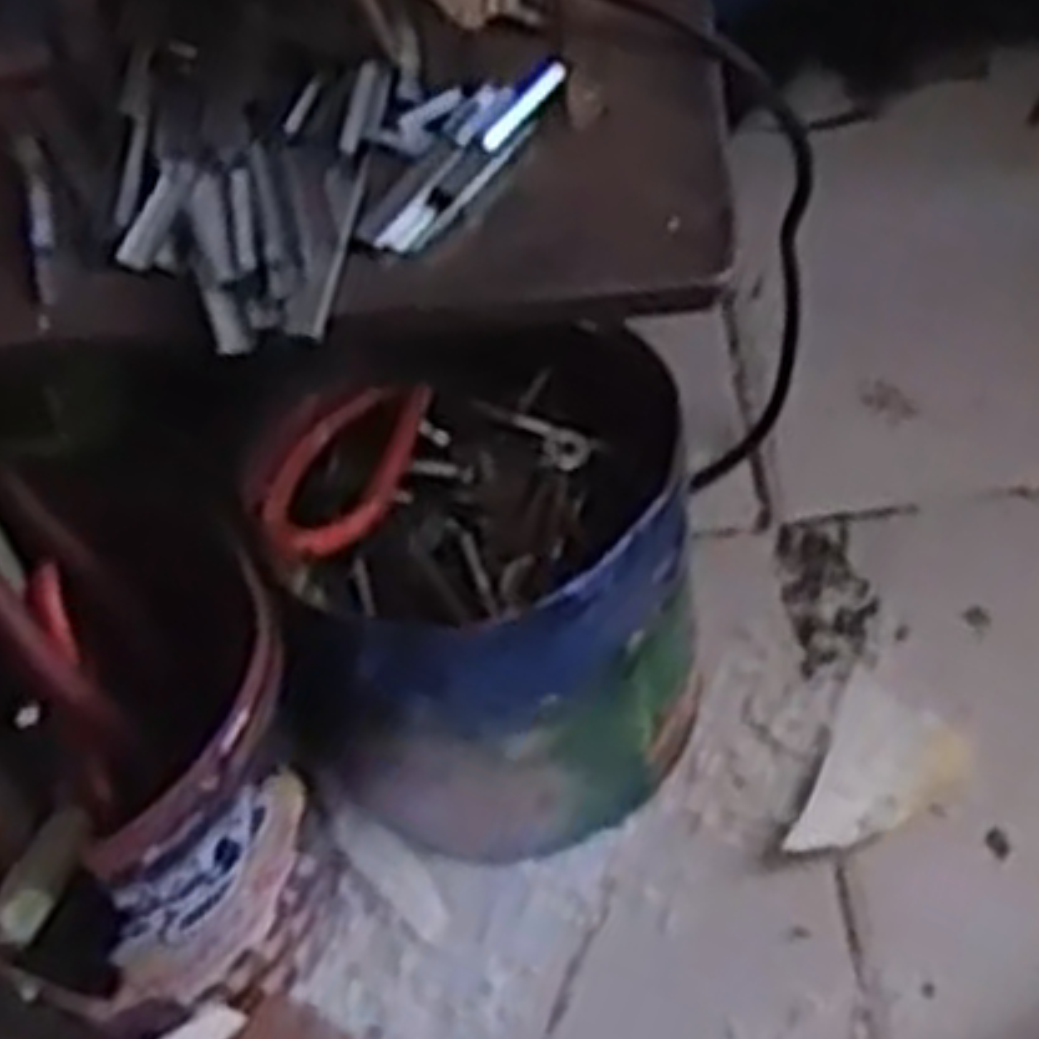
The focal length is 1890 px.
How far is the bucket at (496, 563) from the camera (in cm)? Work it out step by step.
Edge pixels: (470, 339), (466, 863)
True size ~ 18.7 cm
Size in the image = sqrt((470 - 466)**2 + (863 - 339)**2) = 524 px
Depth = focal length * true size / size in the image = 1890 * 18.7 / 524 = 67.4 cm
